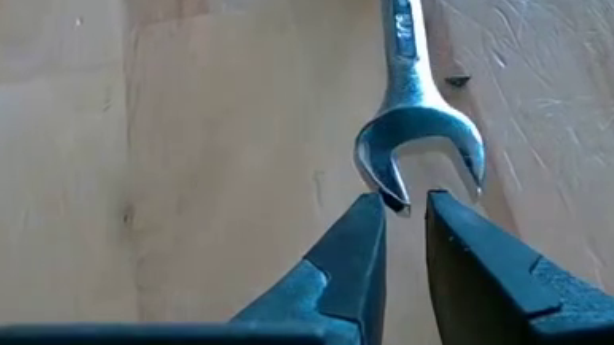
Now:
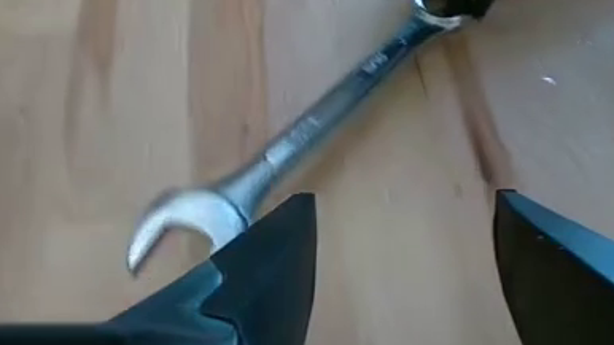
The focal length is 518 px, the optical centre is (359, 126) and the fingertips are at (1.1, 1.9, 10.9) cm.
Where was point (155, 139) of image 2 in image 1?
[86, 6]
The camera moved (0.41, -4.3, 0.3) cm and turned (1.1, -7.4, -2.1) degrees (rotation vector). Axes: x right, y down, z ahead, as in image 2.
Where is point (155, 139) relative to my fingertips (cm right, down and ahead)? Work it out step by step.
Match in image 1: (86, 6)
Lens distortion: small
With the camera's turn undone = (86, 6) rotated by (-1.1, 7.4, 2.1) degrees = (171, 15)
Shift in y = 15 − 139 = -124 px
Pixels from centre = 15 − 126 = -111 px
Depth = (focal length × move down − pixels from centre × move ahead) / shift = (518 × (-4.3) − (-111) × 0.3) / (-124) = (-2227.4 − (-33.3)) / (-124) = -2194.1 / (-124) = 17.7 cm
Right of the camera = (x − centre x) × depth / focal length = (155 − 359) × 17.7 / 518 = -7.0 cm
Down from the camera = (y − centre y) × depth / focal length = (139 − 126) × 17.7 / 518 = 0.4 cm
From the fingertips = (right, down, depth) − fingertips = (-7.0, 0.4, 17.7) − (1.1, 1.9, 10.9) = (-8.1, -1.5, 6.8) cm
Would the fingertips close on that exact spot? no
